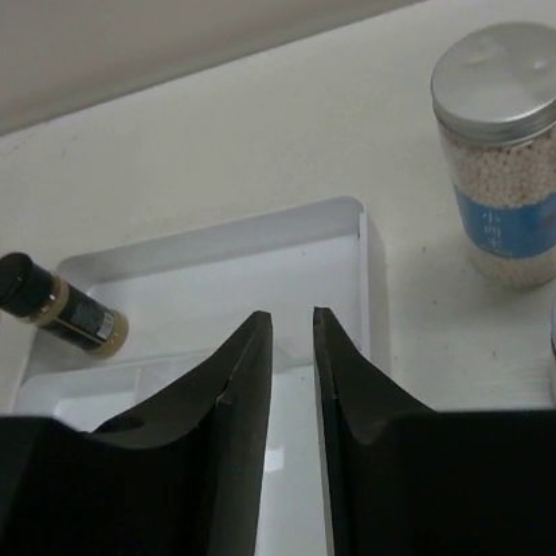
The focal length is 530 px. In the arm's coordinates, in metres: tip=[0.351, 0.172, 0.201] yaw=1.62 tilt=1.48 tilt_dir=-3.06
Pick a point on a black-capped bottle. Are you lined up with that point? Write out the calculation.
Black-capped bottle: pixel (19, 288)
Spot straight below the gripper: (428, 462)
Error right in the image ≈ -0.226 m
Error up in the image ≈ 0.106 m
Image right, in the arm's axes = (cos(yaw), sin(yaw)) = (cos(1.62), sin(1.62)) = (-0.049, 0.999)
Image up, in the arm's axes = (-sin(yaw), cos(yaw)) = (-0.999, -0.049)
Move = error right × image right + error up × image up = -0.226 × (-0.049, 0.999) + 0.106 × (-0.999, -0.049) = (-0.095, -0.231) m
Goal = tip + move = (0.351, 0.172) + (-0.095, -0.231) = (0.256, -0.059) m
Length of the move = √((-0.095)² + (-0.231)²) = 0.250 m
Lined up (within 0.02 m)? 0.250 ≥ 0.02, so no
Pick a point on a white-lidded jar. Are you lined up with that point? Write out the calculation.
White-lidded jar: pixel (505, 83)
Spot straight below the gripper: (428, 462)
Error right in the image ≈ 0.077 m
Error up in the image ≈ 0.106 m
Image right, in the arm's axes = (cos(yaw), sin(yaw)) = (cos(1.62), sin(1.62)) = (-0.049, 0.999)
Image up, in the arm's axes = (-sin(yaw), cos(yaw)) = (-0.999, -0.049)
Move = error right × image right + error up × image up = 0.077 × (-0.049, 0.999) + 0.106 × (-0.999, -0.049) = (-0.110, 0.072) m
Goal = tip + move = (0.351, 0.172) + (-0.110, 0.072) = (0.241, 0.244) m
Length of the move = √((-0.110)² + 0.072²) = 0.131 m
Lined up (within 0.02 m)? 0.131 ≥ 0.02, so no
